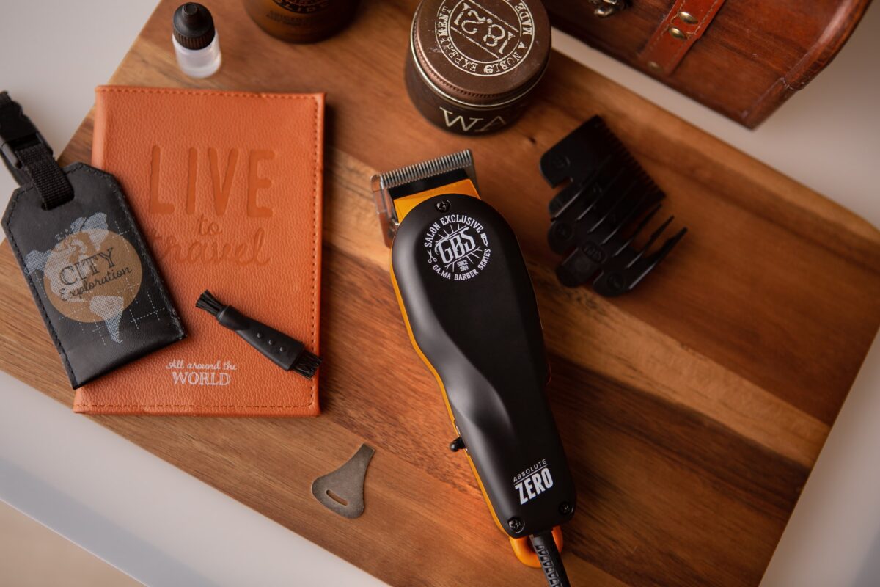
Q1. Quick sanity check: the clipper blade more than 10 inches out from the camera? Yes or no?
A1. yes

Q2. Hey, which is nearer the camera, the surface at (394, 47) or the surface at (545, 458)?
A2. the surface at (545, 458)

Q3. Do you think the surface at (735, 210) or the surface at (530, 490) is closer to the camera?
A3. the surface at (530, 490)

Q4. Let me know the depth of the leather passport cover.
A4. around 16.0 inches

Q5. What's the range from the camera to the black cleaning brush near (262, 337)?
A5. around 15.5 inches

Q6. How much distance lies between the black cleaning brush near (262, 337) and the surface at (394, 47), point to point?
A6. around 5.8 inches

